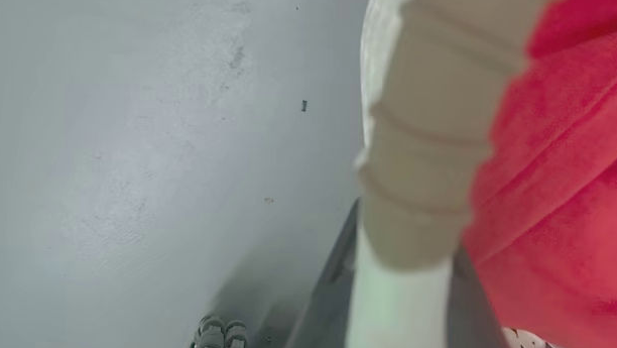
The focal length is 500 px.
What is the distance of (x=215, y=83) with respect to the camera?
452 mm

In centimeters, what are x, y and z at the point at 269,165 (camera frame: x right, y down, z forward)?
(-3.3, -0.7, 47.1)

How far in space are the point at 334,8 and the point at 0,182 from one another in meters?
0.326

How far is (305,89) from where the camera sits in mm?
451

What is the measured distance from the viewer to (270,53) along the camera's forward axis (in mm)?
444

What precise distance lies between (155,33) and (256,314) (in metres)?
0.278

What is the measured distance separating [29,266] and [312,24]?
1.112 feet

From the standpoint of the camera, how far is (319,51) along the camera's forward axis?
0.442 meters

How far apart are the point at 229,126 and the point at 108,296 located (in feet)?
0.667

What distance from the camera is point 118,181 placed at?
47.9 centimetres

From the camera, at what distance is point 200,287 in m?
0.508

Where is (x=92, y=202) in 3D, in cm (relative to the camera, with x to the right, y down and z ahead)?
(-18.8, 2.5, 48.5)

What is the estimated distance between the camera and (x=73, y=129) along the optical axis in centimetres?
47.0

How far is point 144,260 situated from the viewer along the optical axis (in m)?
0.501

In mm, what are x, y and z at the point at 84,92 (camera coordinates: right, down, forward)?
(-186, -69, 463)

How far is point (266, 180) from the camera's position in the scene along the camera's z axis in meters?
0.475

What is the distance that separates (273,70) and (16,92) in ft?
0.705

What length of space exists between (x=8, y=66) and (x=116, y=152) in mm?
109
